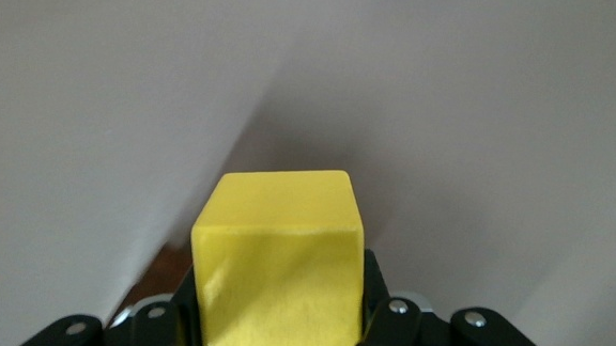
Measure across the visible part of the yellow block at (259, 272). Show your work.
Physical span ≈ 4.9 cm
Edges: (195, 273), (363, 271)
Span in pixels = sqrt((363 - 195)^2 + (273 - 271)^2) = 168 px
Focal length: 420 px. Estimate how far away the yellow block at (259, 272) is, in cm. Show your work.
Depth = focal length * physical span / span in pixels = 420 * 4.9 / 168 = 12.2 cm
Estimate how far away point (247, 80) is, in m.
0.38
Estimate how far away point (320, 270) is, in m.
0.12
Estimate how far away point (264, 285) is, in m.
0.12
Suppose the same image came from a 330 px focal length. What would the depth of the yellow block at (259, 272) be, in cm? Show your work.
Depth = focal length * physical span / span in pixels = 330 * 4.9 / 168 = 9.6 cm
